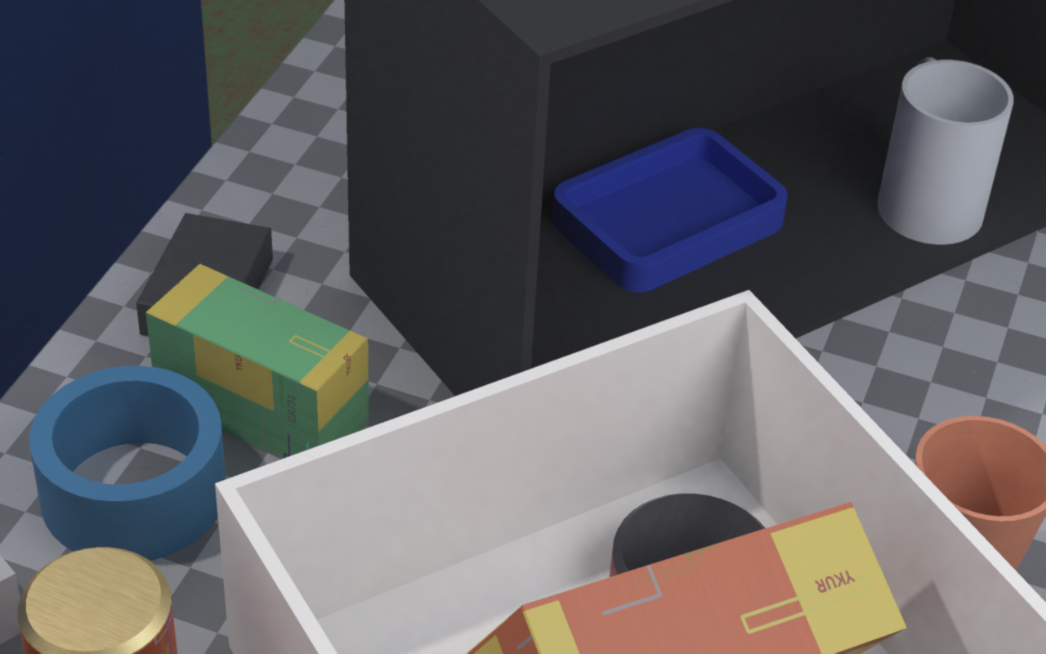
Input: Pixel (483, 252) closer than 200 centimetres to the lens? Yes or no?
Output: yes
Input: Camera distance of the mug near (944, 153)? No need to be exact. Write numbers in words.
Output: one hundred twenty-two centimetres
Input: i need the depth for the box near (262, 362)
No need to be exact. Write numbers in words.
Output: one hundred seven centimetres
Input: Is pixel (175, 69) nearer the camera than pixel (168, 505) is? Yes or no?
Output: no
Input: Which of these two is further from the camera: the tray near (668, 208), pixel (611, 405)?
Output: the tray near (668, 208)
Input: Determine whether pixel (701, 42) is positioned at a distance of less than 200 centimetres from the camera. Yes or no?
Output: yes
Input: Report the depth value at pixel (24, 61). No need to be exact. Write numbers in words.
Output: one hundred fifty centimetres
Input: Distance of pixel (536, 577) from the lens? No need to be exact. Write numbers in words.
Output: one hundred five centimetres
